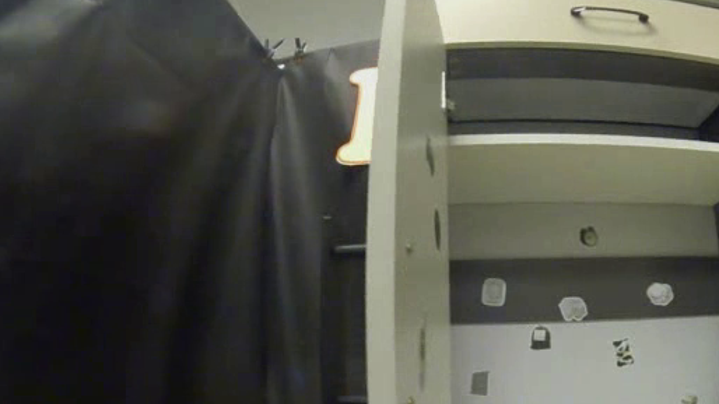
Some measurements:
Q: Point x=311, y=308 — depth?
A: I'd say 97.5 cm.
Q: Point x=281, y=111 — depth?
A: I'd say 114.0 cm.
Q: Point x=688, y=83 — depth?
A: I'd say 49.2 cm.
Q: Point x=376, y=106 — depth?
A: I'd say 25.7 cm.
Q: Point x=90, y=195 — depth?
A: I'd say 69.9 cm.
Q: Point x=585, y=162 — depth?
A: I'd say 50.7 cm.
